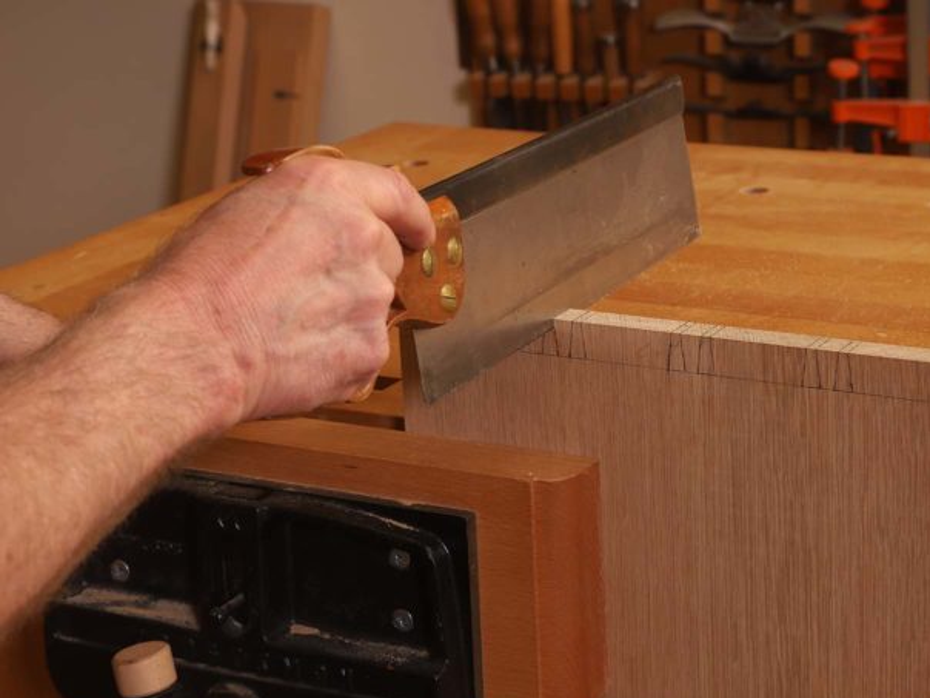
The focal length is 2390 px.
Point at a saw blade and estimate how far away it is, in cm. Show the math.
Pixel: (559, 228)
Edges: (418, 367), (682, 105)
Span in pixels = sqrt((682 - 418)^2 + (367 - 105)^2) = 372 px
Real span: about 19.0 cm
Distance = focal length * real span / span in pixels = 2390 * 19.0 / 372 = 122.1 cm
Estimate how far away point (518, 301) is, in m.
1.191
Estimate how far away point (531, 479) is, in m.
1.112
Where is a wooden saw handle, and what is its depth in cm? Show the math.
Pixel: (419, 268)
Edges: (287, 148), (462, 302)
Span in pixels = sqrt((462 - 287)^2 + (302 - 148)^2) = 233 px
Real span: about 11.0 cm
Distance = focal length * real span / span in pixels = 2390 * 11.0 / 233 = 112.8 cm
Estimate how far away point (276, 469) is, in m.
1.176
